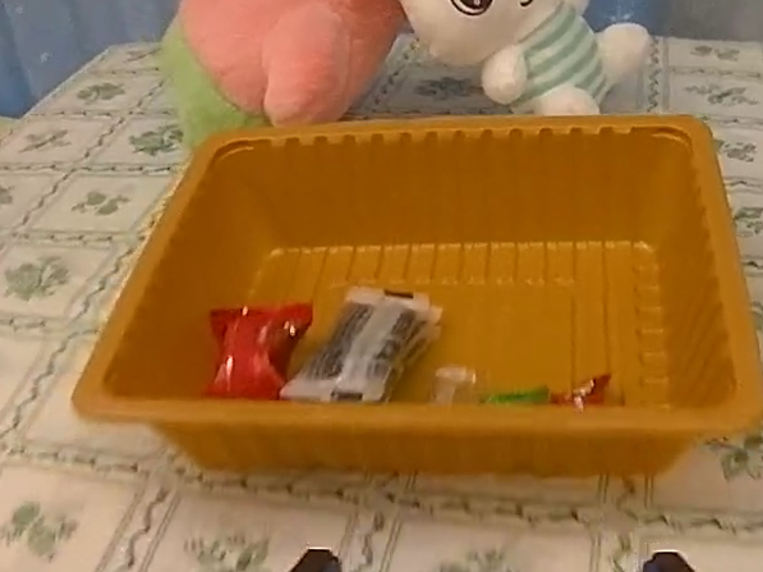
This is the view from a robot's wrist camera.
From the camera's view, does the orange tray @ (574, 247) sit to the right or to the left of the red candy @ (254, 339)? right
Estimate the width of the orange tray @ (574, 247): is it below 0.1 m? no
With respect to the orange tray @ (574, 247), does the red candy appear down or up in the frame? down
